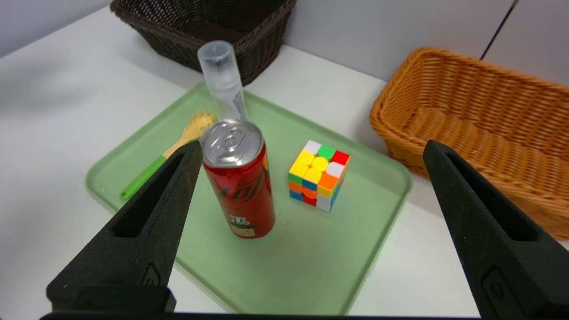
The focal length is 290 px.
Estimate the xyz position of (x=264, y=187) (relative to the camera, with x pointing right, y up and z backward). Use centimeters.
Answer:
(-2.1, -2.4, -27.1)

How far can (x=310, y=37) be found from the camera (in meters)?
0.55

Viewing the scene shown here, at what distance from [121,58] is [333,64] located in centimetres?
42.4

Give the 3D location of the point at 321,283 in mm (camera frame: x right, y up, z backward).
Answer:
(37, -133, -313)

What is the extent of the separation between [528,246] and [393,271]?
0.28m

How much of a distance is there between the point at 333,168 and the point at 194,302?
210 millimetres

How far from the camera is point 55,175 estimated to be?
0.41 m

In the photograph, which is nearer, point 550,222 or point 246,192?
point 246,192

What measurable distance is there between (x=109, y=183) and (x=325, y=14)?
430 mm

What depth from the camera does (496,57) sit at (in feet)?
1.27

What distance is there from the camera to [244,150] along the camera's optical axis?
9.28 inches

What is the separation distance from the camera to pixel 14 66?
571mm

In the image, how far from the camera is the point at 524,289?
0.06 meters

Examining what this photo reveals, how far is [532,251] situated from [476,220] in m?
0.01

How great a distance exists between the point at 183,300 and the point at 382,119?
300 mm

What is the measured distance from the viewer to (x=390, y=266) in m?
0.32

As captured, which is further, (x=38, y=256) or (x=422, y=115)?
(x=422, y=115)

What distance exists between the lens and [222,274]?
1.056 feet

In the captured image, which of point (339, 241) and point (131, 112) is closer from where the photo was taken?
point (339, 241)

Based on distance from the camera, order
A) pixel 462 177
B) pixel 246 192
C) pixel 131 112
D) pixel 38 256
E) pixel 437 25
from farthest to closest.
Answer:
pixel 131 112 > pixel 437 25 > pixel 38 256 > pixel 246 192 > pixel 462 177

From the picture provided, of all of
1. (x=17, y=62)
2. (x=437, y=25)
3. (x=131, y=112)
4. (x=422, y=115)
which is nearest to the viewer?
(x=437, y=25)

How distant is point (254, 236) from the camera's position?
333 mm

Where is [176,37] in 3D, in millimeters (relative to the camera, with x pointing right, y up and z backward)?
(-169, 191, -438)
